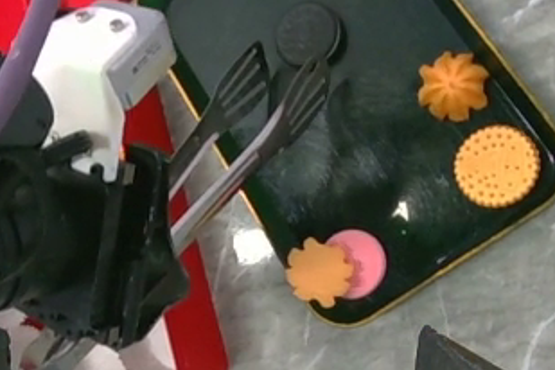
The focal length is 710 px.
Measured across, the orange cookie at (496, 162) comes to 48 mm.
